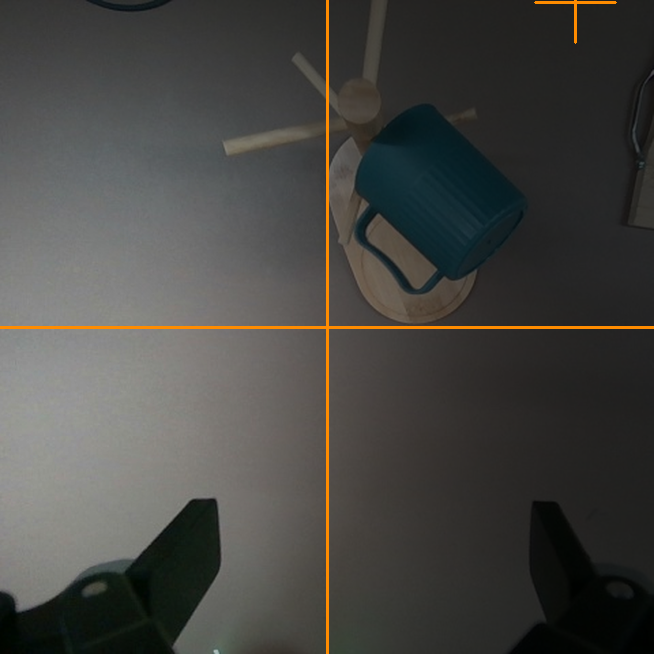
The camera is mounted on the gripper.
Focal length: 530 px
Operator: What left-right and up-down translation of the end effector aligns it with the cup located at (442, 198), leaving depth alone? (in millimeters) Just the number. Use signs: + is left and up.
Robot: [-32, +133]
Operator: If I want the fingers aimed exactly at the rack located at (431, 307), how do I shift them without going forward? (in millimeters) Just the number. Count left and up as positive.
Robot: [-36, +53]
